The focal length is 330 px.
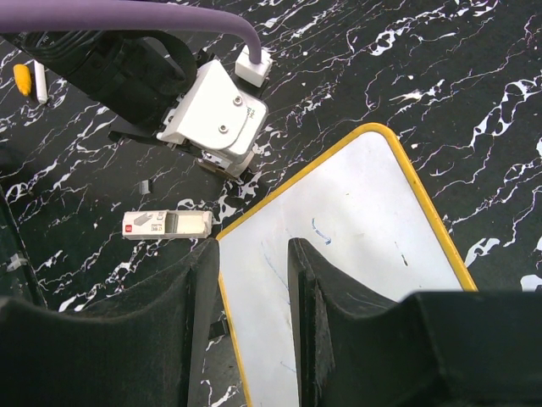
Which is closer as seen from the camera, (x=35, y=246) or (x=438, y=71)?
(x=438, y=71)

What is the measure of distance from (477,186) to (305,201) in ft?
0.63

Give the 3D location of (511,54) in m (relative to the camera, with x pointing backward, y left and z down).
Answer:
(-0.368, -0.267, -0.169)

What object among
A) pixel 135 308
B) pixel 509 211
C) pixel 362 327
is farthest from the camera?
pixel 509 211

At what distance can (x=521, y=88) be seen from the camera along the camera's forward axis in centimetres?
35.2

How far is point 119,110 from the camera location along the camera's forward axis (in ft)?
0.80

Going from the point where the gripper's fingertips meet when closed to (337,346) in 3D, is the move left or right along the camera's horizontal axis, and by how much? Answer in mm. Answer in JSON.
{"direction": "right", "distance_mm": 19}

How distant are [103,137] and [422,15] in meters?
0.45

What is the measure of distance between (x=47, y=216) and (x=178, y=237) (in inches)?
7.96

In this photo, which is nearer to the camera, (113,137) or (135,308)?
(135,308)

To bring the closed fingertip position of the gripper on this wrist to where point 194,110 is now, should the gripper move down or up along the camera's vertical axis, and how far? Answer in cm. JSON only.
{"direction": "up", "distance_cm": 7.5}

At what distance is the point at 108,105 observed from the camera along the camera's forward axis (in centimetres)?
24.0

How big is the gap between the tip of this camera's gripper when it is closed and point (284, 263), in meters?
0.12

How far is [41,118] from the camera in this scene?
1.658 ft

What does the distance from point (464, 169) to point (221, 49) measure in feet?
1.15

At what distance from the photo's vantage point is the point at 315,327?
75mm

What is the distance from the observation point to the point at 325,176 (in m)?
0.25

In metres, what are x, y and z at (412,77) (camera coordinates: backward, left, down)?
(-0.386, -0.164, -0.150)

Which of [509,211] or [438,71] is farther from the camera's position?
[438,71]

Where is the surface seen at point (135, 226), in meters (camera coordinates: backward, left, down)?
(-0.379, 0.155, 0.023)

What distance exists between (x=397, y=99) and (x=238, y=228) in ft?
0.78

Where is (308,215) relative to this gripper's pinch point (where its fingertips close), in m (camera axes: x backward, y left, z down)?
(-0.107, -0.037, -0.010)

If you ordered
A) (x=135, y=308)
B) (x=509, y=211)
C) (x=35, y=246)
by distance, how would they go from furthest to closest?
1. (x=35, y=246)
2. (x=509, y=211)
3. (x=135, y=308)

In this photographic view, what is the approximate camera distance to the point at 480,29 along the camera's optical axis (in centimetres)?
38.7

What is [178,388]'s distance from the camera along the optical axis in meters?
0.08

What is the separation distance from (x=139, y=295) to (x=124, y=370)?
27mm

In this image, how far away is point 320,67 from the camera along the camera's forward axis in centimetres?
42.0
